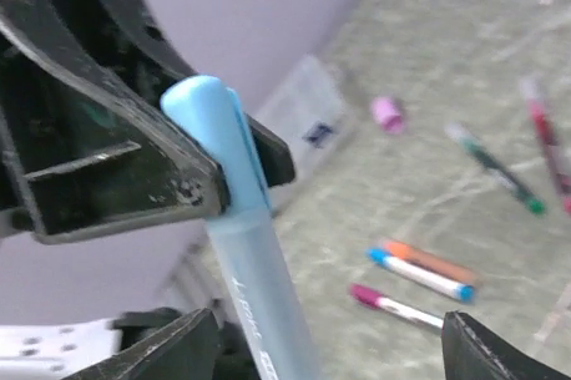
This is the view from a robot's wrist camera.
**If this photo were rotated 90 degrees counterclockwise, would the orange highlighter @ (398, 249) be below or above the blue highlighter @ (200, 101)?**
above

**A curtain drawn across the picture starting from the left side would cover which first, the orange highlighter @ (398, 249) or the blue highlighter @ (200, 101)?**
the blue highlighter

